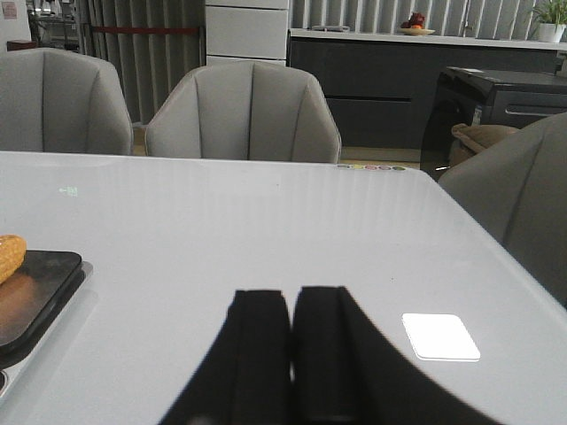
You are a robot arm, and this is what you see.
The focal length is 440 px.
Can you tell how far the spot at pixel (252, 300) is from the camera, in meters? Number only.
0.114
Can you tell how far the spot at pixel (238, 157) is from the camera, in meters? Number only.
1.186
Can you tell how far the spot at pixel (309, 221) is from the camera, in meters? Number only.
0.634
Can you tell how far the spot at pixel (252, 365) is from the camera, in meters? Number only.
0.087
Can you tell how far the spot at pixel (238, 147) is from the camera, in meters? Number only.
1.182
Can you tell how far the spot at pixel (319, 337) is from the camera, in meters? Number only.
0.100
